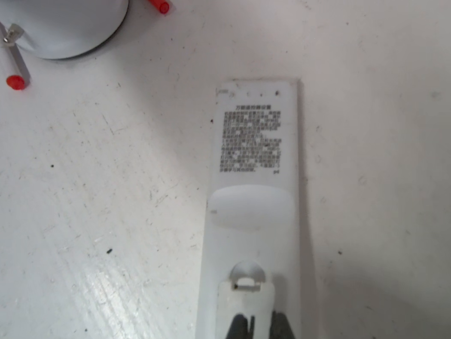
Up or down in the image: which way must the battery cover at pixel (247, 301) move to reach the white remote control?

Up.

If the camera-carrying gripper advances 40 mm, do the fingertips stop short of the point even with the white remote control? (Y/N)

Y.

